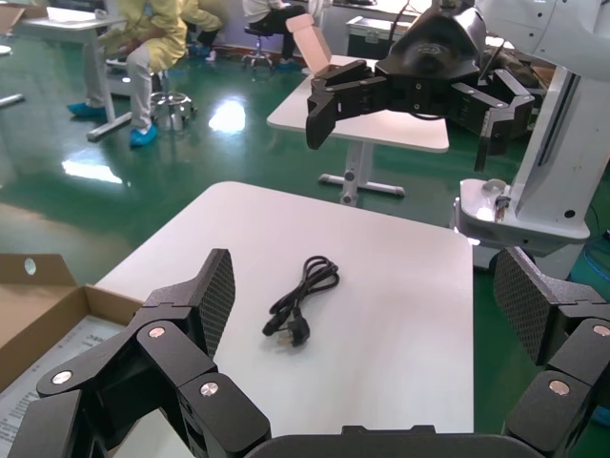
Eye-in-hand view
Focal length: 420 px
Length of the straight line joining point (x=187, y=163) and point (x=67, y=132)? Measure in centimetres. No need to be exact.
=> The distance is about 107 cm.
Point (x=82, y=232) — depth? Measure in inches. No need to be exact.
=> I'd say 84 in.
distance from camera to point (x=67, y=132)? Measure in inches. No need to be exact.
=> About 125 in.
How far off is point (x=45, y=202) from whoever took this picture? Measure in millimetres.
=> About 2341 mm.
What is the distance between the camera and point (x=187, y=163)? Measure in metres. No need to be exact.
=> Roughly 2.83 m from the viewpoint.
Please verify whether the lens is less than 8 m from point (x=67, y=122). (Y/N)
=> Y
